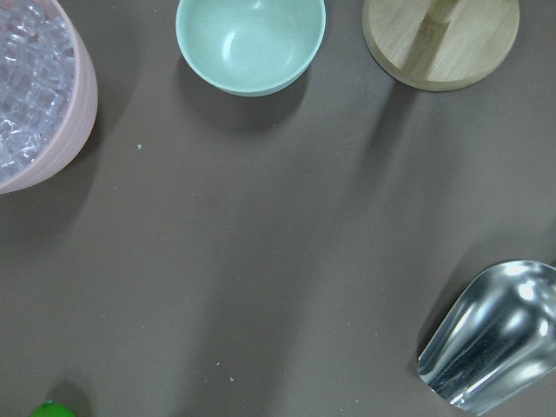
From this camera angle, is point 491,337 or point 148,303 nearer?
point 491,337

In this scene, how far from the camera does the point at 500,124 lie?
38.9cm

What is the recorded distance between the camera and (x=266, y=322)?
0.385 m

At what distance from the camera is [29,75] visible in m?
0.378

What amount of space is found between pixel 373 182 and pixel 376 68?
0.116 metres

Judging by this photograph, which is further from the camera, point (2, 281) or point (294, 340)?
point (2, 281)

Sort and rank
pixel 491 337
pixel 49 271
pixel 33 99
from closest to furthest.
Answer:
pixel 491 337
pixel 33 99
pixel 49 271

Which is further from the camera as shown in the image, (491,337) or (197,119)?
(197,119)

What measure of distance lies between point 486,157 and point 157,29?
1.176 feet

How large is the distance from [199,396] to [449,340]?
0.777 ft

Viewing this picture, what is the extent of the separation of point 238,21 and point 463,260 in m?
0.323

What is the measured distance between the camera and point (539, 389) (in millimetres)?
362

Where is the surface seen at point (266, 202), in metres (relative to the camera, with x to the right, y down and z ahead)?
(-0.013, -0.004, 0.397)

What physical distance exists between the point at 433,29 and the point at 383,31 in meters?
0.048

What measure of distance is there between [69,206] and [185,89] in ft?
0.554

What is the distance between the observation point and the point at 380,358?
0.374m

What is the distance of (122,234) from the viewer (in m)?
0.404

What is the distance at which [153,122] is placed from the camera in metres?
0.414

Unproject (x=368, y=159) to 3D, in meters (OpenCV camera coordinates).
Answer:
(0.088, -0.047, 0.394)

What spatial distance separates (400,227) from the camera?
0.386 metres

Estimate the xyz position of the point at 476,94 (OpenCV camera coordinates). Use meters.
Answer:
(0.194, -0.111, 0.394)

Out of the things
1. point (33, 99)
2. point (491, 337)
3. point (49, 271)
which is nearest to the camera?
point (491, 337)

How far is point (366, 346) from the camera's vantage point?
1.235ft
